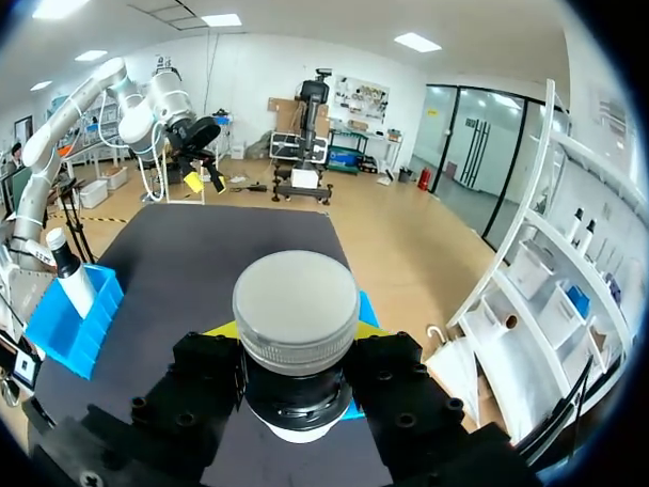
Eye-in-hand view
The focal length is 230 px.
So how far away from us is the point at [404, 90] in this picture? 12.3 feet
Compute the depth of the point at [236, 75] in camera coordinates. 9.9 feet
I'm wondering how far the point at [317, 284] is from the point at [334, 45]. 15.6 feet
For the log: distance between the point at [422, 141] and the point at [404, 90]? 3.9 feet
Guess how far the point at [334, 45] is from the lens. 9.9 feet
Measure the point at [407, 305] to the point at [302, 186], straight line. 5.7 feet
